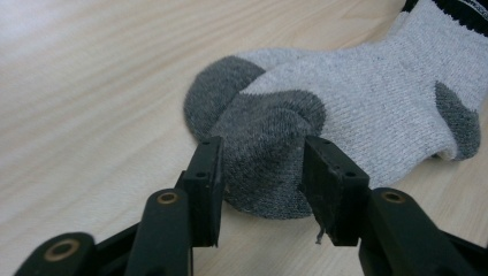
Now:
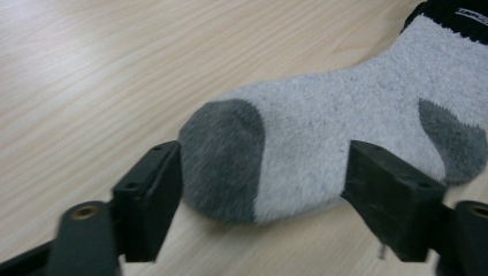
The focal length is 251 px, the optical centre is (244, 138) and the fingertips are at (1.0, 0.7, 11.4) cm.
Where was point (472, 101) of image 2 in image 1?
[473, 87]
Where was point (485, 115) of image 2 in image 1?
[481, 101]
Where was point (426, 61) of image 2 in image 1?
[436, 44]
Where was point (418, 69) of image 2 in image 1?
[431, 51]
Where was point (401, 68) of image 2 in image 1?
[417, 49]
